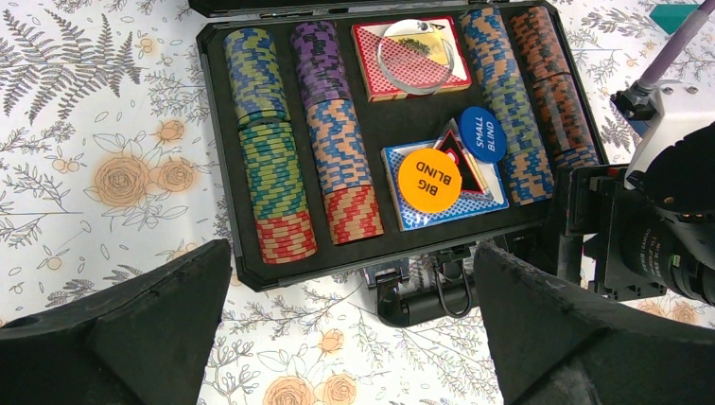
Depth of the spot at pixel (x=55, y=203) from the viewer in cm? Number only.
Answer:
31.0
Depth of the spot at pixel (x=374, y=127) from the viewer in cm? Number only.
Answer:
32.0
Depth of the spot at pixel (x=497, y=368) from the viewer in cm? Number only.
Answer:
12.5
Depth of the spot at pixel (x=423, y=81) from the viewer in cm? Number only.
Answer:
32.5
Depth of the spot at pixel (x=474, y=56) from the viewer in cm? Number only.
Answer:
35.1
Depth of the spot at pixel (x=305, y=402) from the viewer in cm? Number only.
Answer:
32.1
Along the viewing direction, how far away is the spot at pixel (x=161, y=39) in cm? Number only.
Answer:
35.3
